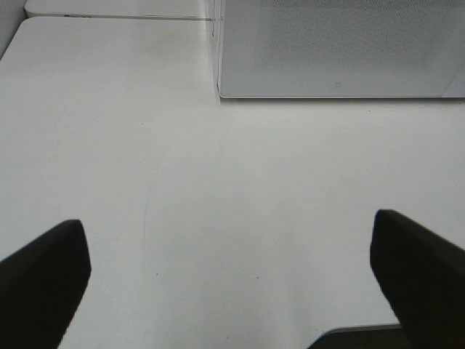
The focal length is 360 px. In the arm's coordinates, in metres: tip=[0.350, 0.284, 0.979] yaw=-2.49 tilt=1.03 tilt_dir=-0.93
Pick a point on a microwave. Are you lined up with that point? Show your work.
Microwave: at (341, 47)
Spot straight below the gripper: below the picture
Gap right in the picture ≈ 0.157 m
Gap up in the picture ≈ 0.373 m
Picture right, in the arm's axes = (cos(yaw), sin(yaw)) = (cos(-2.49), sin(-2.49)) = (-0.795, -0.606)
Picture up, in the arm's axes = (-sin(yaw), cos(yaw)) = (0.606, -0.795)
Move = gap right * picture right + gap up * picture up = 0.157 * (-0.795, -0.606) + 0.373 * (0.606, -0.795) = (0.101, -0.392) m
Target = tip + move = (0.350, 0.284) + (0.101, -0.392) = (0.451, -0.108) m
Length of the move = sqrt(0.101^2 + (-0.392)^2) = 0.405 m
Lined up (within 0.02 m)? 0.405 >= 0.02, so no
